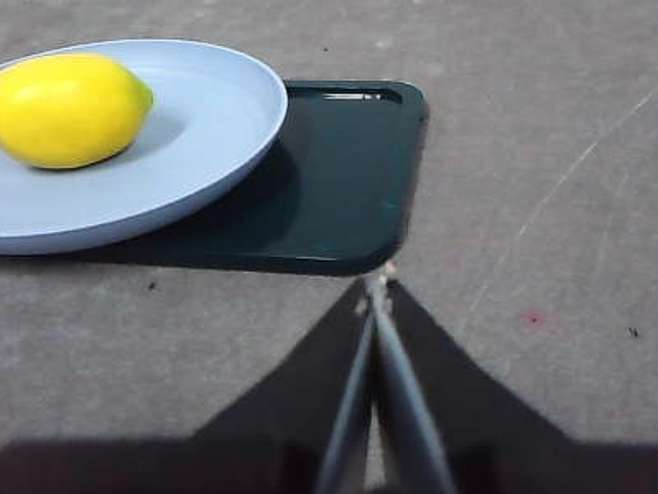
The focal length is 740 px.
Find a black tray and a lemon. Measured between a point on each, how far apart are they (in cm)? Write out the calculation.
Black tray: at (323, 206), depth ≈ 34.9 cm
Lemon: at (63, 111), depth ≈ 34.6 cm
Difference across the image ≈ 12.8 cm
Depth difference = 34.9 - 34.6 = 0.3 cm
Total distance = √(difference across the image² + depth difference²) = √(12.8² + 0.3²) = 12.8 cm
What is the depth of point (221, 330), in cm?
29.3
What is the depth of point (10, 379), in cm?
27.7
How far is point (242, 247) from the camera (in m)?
0.33
